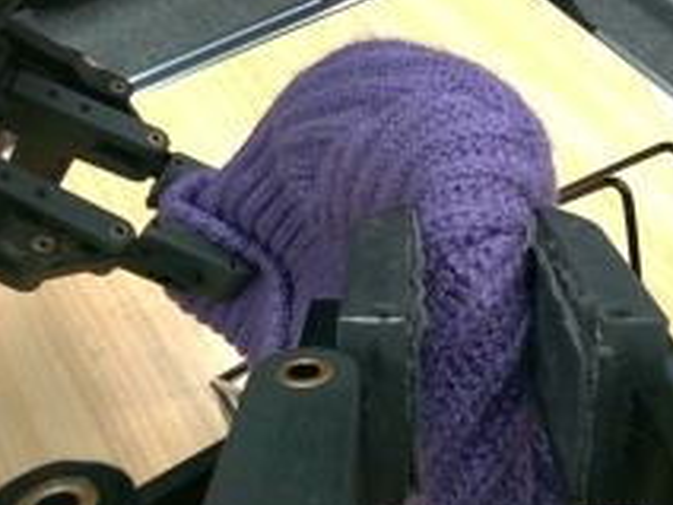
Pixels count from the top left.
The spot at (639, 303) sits 2.9 inches from the camera.
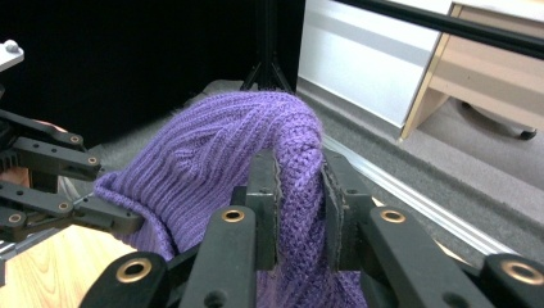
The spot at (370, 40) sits 52.1 inches from the camera.
